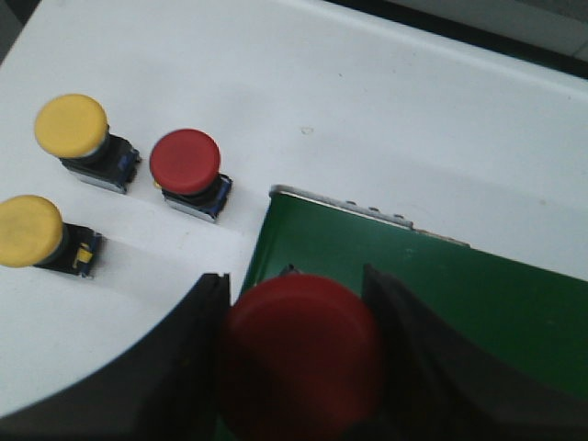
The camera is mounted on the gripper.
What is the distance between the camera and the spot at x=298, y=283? 10.5 cm.
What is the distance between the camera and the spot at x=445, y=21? 36.6 cm.
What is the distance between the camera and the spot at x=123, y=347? 28.6 cm.
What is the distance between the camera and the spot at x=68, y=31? 35.1 cm.
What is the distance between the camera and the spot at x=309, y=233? 24.2 cm.
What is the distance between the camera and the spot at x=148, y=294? 29.6 cm.
